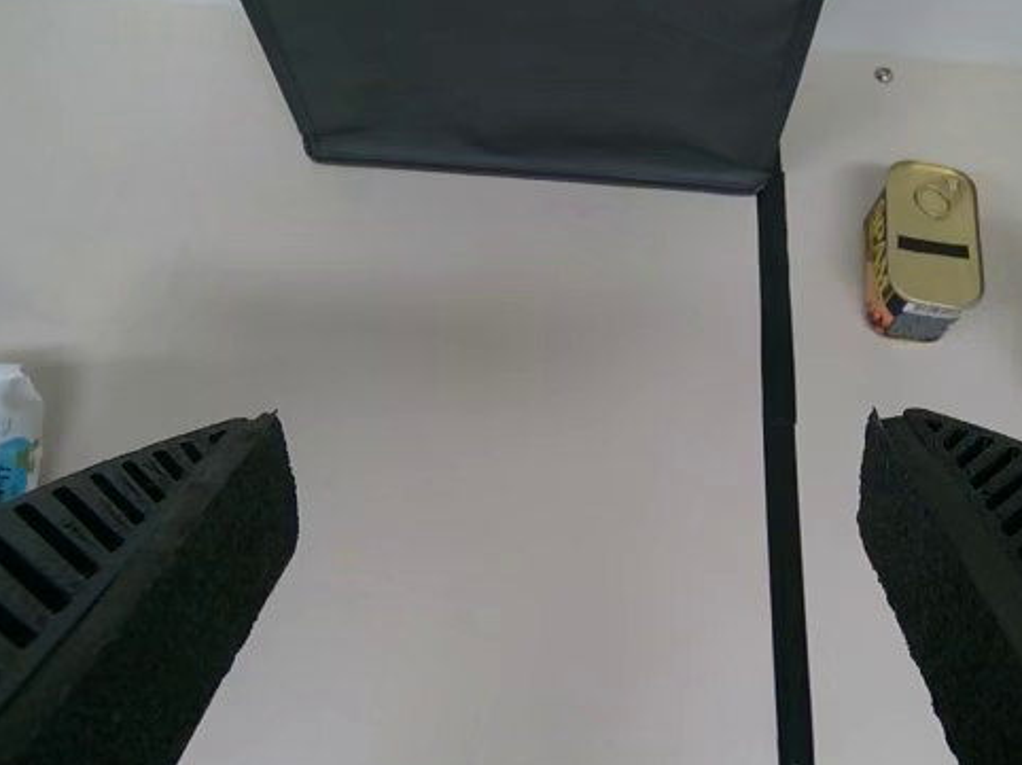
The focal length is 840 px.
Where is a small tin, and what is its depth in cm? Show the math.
Position in the image: (921, 268)
Edge pixels: (924, 164), (924, 340)
Span in the image = 340 - 164 = 176 px
Physical span ≈ 10.8 cm
Distance = focal length * physical span / span in the image = 840 * 10.8 / 176 = 51.5 cm
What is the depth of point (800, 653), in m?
0.422
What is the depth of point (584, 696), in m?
0.406
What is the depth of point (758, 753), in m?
0.401
